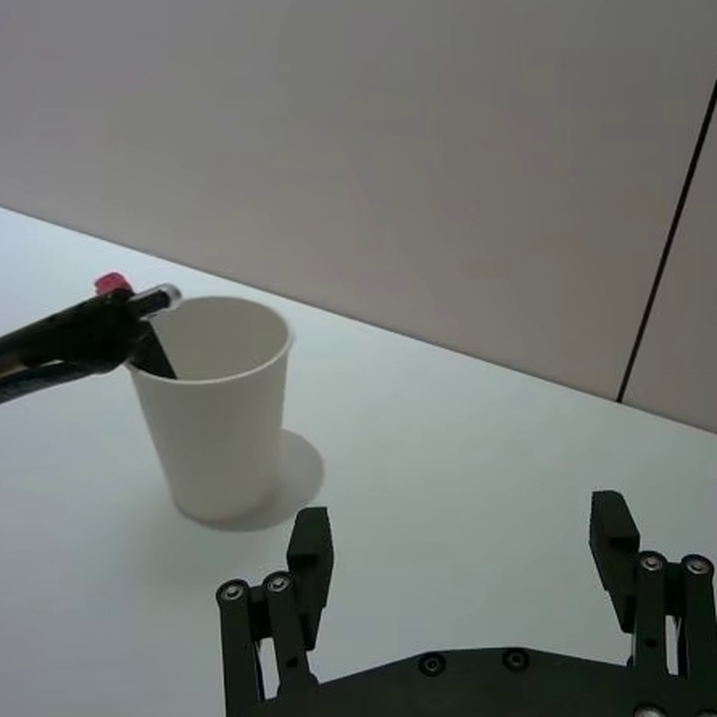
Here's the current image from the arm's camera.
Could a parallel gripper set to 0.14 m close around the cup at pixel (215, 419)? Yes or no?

yes

